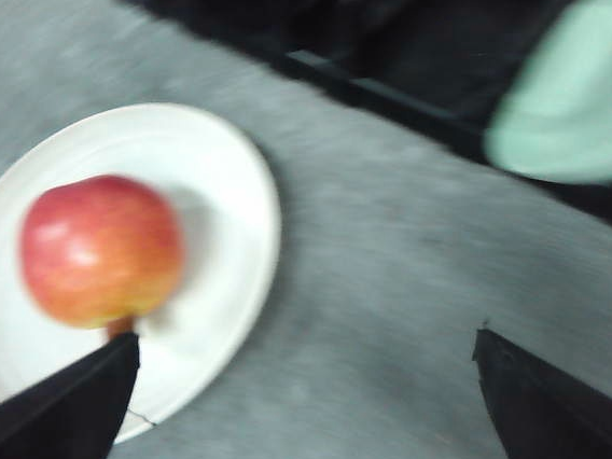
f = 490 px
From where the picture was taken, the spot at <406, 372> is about 23.4 centimetres away.
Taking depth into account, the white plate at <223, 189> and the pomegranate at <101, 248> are 8.9 centimetres apart.
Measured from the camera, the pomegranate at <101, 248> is 21.9 centimetres away.
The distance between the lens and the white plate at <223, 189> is 29.0 centimetres.
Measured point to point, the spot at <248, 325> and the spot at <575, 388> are 17.0 centimetres apart.
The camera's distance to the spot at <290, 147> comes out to 30.1 centimetres.
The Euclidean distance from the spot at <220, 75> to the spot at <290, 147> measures 8.2 centimetres.
